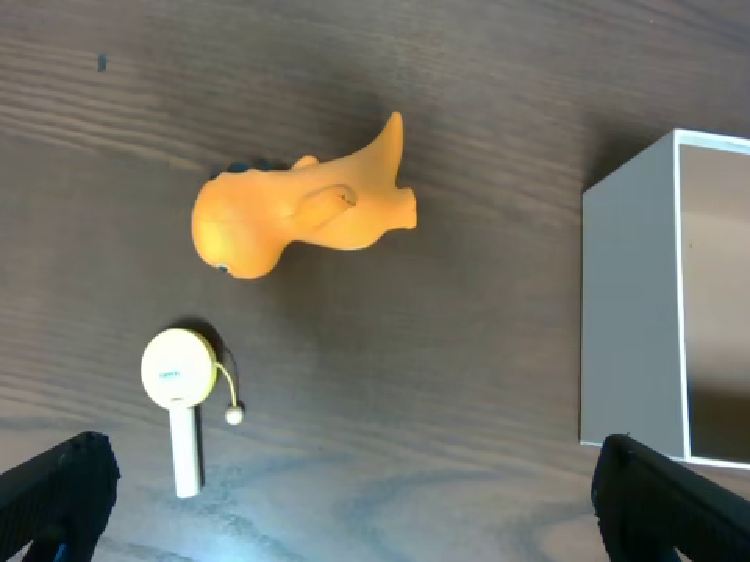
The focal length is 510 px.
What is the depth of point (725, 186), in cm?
34.0
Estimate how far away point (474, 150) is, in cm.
38.9
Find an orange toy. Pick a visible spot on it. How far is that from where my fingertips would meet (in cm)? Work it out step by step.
Where the fingertips would meet: pixel (342, 461), depth ≈ 9.5 cm
Orange toy: pixel (332, 203), depth ≈ 28.8 cm
Forward = object depth - fingertip depth = 28.8 - 9.5 = 19.3 cm
Right of the fingertips ≈ -0.8 cm
Down from the fingertips ≈ -7.8 cm
Total distance = √(forward² + right² + down²) = √(19.3² + (-0.8)² + (-7.8)²) = 20.8 cm
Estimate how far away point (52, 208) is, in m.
0.35
